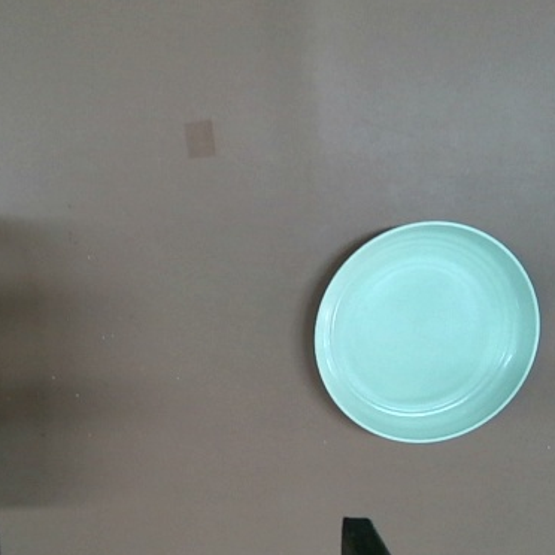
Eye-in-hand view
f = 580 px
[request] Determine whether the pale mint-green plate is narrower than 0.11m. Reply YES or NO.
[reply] NO
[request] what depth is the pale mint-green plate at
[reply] Approximately 0.520m
